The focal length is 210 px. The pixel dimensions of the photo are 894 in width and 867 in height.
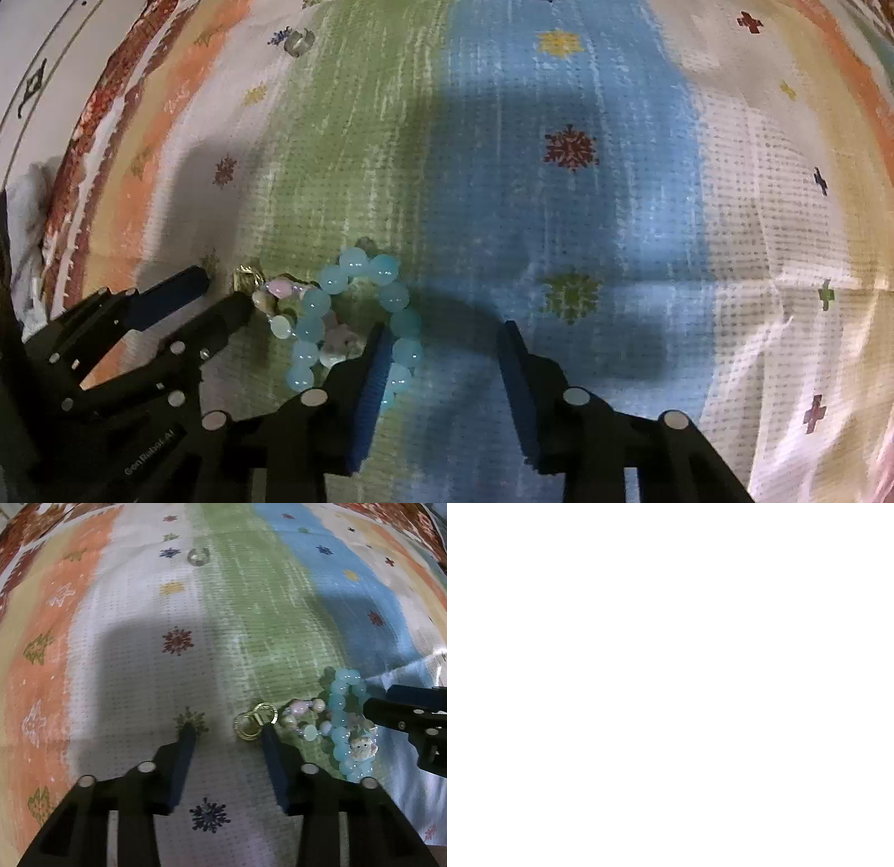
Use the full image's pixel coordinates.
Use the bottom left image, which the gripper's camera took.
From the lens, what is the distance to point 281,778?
0.079 m

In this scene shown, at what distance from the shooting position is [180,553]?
18.5cm

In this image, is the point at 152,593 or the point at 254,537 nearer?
the point at 152,593

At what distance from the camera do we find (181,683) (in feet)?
0.437

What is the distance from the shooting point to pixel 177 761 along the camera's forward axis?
85mm

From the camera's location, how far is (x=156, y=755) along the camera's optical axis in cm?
8.9

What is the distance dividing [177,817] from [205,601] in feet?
0.513

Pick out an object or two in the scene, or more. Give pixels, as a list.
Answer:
- small silver ring (197,556)

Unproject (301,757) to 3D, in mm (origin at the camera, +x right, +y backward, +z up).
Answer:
(36, -87, -33)

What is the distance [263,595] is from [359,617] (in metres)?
0.097

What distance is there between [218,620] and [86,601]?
5.15 inches

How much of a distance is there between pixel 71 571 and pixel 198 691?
225 mm

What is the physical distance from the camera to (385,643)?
0.155 m

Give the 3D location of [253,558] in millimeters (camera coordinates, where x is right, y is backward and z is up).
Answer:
(31, -186, 130)

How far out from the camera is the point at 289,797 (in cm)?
6.5

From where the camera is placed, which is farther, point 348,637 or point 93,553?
point 93,553

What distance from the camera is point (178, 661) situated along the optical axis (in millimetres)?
139

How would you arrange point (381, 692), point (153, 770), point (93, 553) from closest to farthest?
point (153, 770), point (381, 692), point (93, 553)
